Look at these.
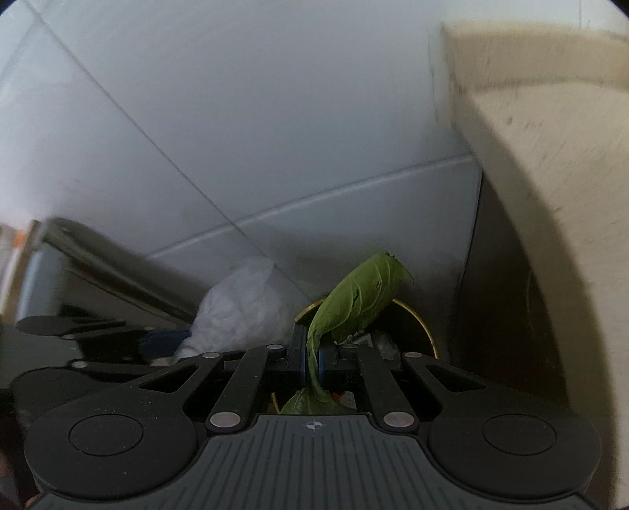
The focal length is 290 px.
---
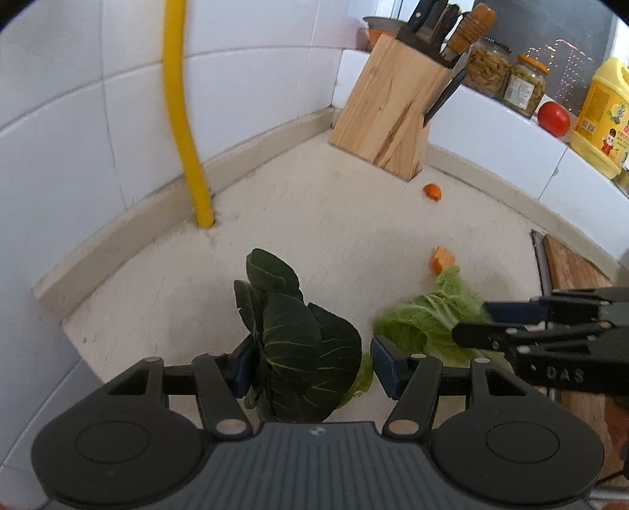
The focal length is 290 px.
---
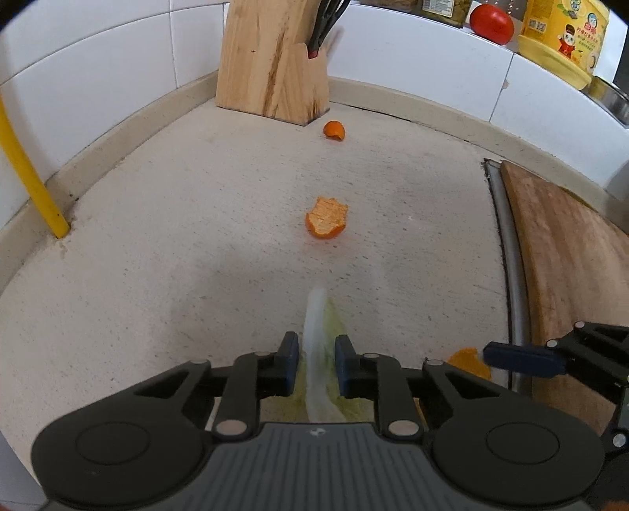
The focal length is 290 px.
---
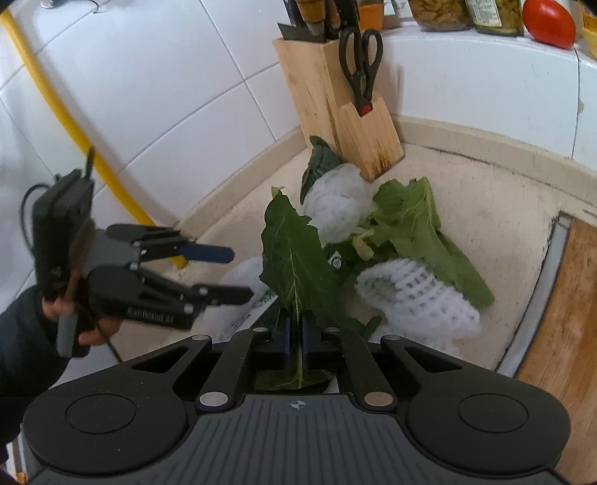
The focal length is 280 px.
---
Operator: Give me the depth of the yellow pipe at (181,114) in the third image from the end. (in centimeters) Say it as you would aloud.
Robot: Twenty-one centimetres.
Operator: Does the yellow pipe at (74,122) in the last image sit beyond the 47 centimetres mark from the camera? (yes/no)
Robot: No.
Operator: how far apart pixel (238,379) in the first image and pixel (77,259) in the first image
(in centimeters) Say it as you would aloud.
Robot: Twenty-nine centimetres.
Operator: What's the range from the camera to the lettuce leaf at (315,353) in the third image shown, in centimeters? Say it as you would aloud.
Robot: Sixteen centimetres.
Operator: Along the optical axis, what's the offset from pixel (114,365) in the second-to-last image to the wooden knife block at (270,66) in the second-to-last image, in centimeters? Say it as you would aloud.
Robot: Fourteen centimetres.
